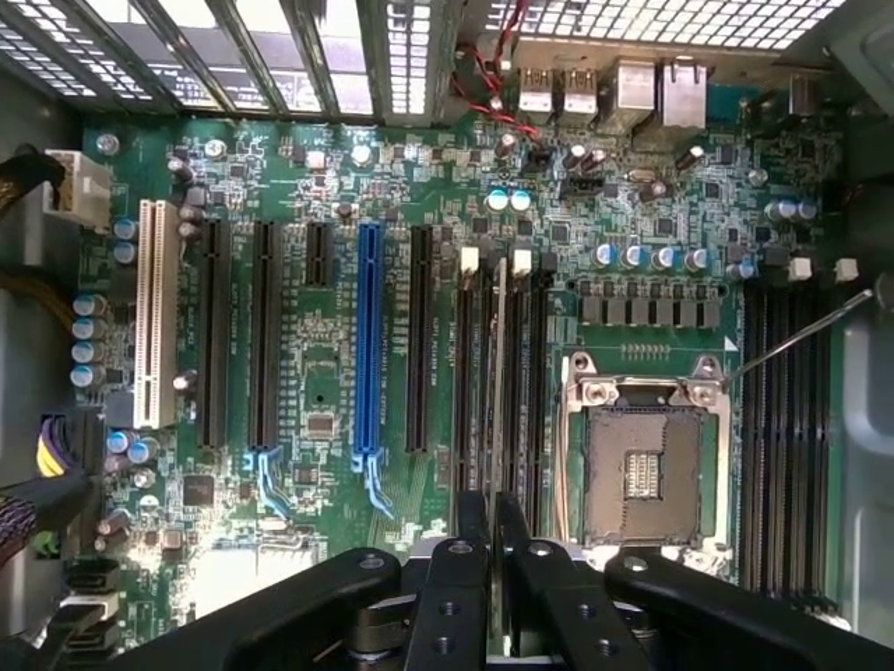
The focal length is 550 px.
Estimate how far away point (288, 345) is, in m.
0.22
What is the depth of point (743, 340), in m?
0.24
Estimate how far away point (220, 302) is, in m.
0.21
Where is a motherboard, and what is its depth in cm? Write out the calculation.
Location: (349, 327)
Opposite edges: (77, 386), (743, 349)
Span in pixels = √((743 - 77)² + (386 - 349)²) = 667 px
True span ≈ 27.1 cm
Distance from the camera = focal length × true span / span in pixels = 550 × 27.1 / 667 = 22.3 cm
